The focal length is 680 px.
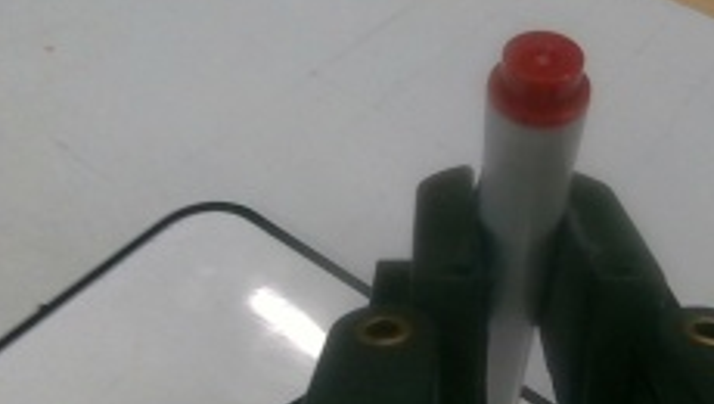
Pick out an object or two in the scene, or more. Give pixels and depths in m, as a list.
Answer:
- small paddle-shaped whiteboard (88, 380): 0.175 m

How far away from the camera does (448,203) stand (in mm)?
92

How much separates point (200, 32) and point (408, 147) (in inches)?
3.99

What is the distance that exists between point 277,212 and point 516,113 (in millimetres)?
147

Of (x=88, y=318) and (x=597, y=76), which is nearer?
(x=88, y=318)

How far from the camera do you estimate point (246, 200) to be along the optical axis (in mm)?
219

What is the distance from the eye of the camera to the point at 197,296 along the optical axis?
191 millimetres

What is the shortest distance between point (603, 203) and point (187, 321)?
12.9cm

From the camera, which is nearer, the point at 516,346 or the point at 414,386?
the point at 414,386

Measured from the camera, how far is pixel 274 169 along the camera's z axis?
0.228 m

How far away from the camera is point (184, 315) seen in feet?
0.615

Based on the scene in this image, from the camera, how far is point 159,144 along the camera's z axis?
0.770 ft

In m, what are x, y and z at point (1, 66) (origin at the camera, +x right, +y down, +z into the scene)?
(-0.126, -0.048, 0.261)

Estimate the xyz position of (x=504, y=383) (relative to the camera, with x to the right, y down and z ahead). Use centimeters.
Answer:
(2.3, 2.9, 10.4)

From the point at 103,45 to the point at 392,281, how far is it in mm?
220

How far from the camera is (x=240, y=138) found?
9.34 inches

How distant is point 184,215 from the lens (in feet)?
0.695

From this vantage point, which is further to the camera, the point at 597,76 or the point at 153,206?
the point at 597,76
